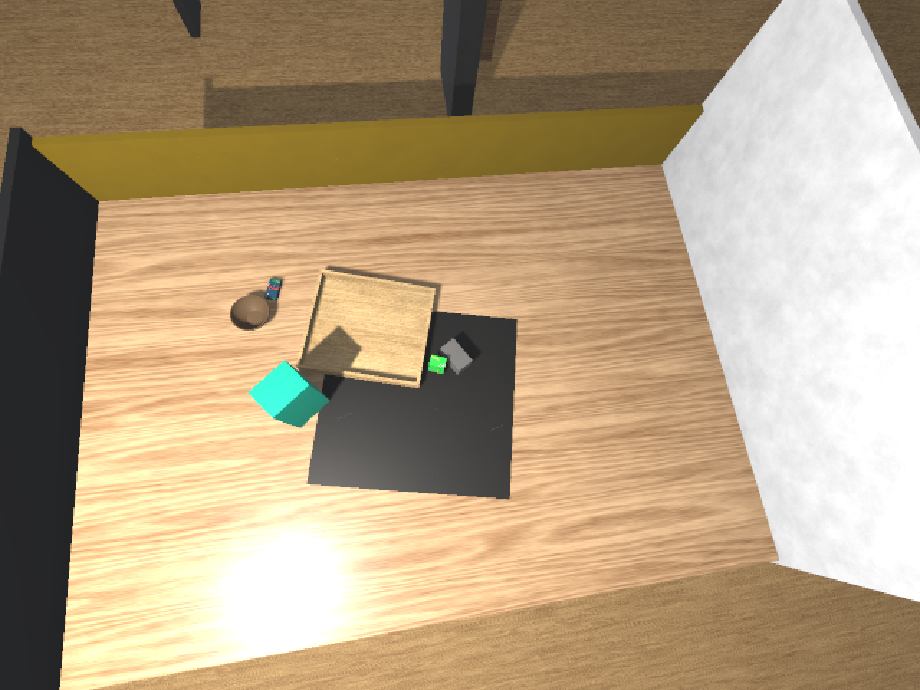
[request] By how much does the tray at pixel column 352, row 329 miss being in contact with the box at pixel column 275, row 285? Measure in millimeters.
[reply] 92
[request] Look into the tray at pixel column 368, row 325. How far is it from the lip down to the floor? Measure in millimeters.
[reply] 26
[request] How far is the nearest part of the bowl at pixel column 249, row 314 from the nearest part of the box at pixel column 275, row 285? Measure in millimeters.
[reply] 17
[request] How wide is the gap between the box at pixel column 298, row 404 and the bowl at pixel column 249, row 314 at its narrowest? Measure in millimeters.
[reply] 163
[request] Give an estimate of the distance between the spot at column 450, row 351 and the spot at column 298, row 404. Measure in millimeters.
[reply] 354
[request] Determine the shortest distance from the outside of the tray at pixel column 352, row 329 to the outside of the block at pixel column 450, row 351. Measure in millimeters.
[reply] 35
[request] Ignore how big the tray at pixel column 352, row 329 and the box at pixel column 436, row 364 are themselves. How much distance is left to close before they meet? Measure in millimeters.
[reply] 15
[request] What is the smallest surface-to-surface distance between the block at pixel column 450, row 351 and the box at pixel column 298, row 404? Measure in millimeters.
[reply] 280
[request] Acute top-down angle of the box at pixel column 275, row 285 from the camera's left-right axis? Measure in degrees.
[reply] 82
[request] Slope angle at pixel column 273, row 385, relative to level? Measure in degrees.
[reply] 0
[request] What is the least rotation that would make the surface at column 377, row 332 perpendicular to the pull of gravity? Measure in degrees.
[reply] 0
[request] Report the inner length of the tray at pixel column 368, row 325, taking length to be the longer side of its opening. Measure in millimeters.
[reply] 270
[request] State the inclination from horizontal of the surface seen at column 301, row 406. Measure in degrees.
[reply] 90
